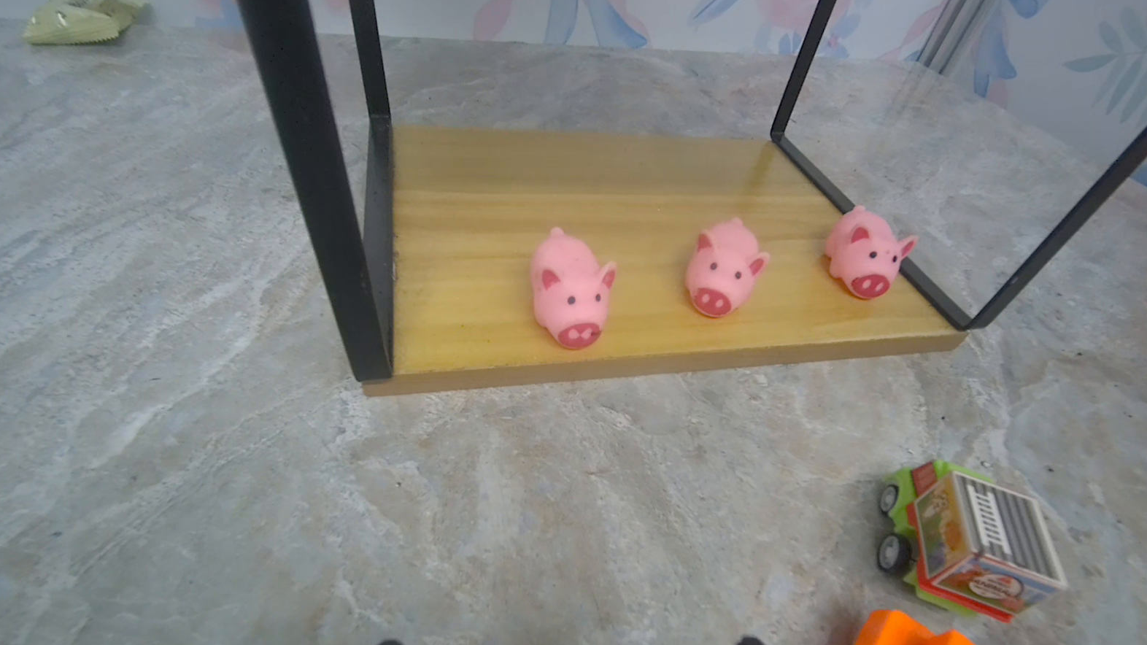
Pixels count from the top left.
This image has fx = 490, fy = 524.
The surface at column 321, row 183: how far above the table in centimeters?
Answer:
8.6
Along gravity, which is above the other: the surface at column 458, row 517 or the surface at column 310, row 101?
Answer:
surface at column 310, row 101
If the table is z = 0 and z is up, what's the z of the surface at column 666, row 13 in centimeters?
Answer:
2.2
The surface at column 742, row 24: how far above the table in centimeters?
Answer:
1.7
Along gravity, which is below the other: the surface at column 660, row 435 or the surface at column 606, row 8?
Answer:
surface at column 660, row 435
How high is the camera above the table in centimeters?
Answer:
15.5
